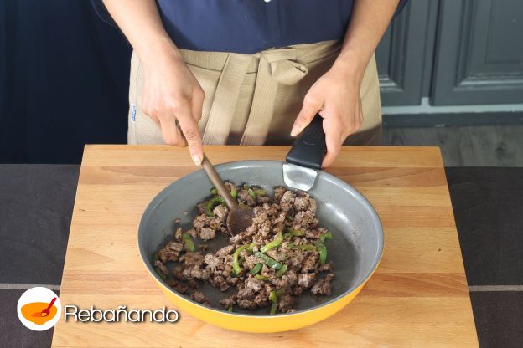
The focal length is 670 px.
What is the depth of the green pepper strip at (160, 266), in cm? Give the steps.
Endpoints: (154, 254), (165, 280)
Actual span ≈ 4.1 cm
Span in pixels = √((165 − 154)² + (280 − 254)²) = 28 px
Distance from the camera = focal length × actual span ÷ span in pixels = 670 × 4.1 ÷ 28 = 98.1 cm
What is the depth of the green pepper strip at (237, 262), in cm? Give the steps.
Endpoints: (245, 244), (236, 274)
Actual span ≈ 4.7 cm
Span in pixels = √((245 − 236)² + (274 − 244)²) = 31 px
Distance from the camera = focal length × actual span ÷ span in pixels = 670 × 4.7 ÷ 31 = 101.6 cm
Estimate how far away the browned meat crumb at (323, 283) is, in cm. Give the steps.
Endpoints: (310, 289), (332, 289)
Actual span ≈ 3.1 cm
Span in pixels = 332 − 310 = 22 px
Distance from the camera = focal length × actual span ÷ span in pixels = 670 × 3.1 ÷ 22 = 94.4 cm
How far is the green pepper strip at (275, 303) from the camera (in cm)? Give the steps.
Endpoints: (278, 289), (270, 314)
Actual span ≈ 3.7 cm
Span in pixels = √((278 − 270)² + (314 − 289)²) = 26 px
Distance from the camera = focal length × actual span ÷ span in pixels = 670 × 3.7 ÷ 26 = 95.3 cm
